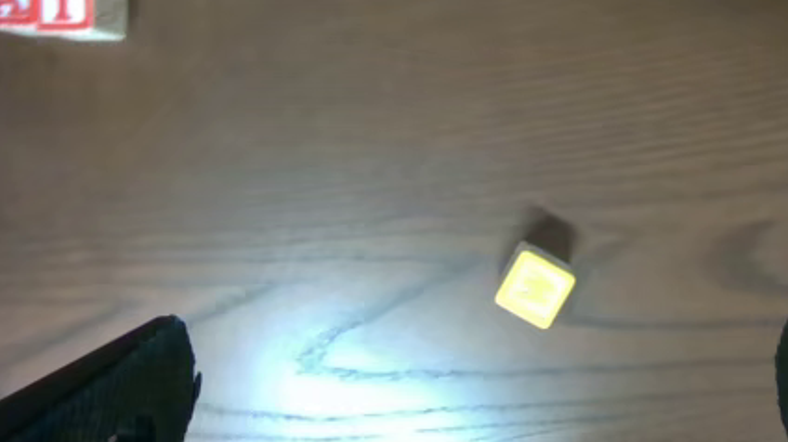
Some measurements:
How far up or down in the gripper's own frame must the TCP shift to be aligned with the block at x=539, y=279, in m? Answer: The gripper should go 0.12 m down.
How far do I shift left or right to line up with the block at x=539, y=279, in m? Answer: Close to 0.03 m to the right.
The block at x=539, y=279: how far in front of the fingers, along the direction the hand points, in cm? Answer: 17 cm in the pointing direction.
